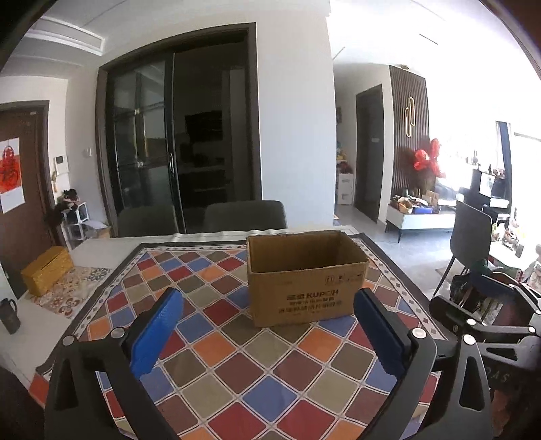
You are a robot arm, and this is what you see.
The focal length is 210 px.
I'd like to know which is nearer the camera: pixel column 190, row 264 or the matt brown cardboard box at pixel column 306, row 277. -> matt brown cardboard box at pixel column 306, row 277
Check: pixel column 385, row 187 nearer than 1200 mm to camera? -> no
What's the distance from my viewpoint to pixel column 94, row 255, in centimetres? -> 69.7
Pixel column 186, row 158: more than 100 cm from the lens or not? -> yes
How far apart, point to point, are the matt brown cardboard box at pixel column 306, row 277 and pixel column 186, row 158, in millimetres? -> 2262
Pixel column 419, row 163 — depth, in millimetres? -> 2077
